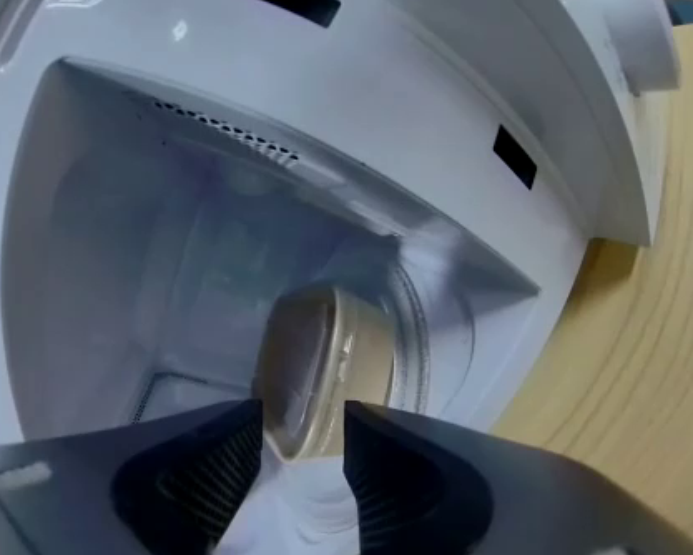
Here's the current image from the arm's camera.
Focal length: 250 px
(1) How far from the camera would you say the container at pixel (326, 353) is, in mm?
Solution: around 128 mm
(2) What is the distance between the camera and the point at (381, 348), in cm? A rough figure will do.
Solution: around 14 cm
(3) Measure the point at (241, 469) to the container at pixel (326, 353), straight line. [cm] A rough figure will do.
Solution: around 7 cm
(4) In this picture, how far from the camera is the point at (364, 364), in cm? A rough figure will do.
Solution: around 14 cm
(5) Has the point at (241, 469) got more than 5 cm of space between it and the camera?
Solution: yes
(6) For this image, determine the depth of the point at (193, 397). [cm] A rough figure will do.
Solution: around 28 cm
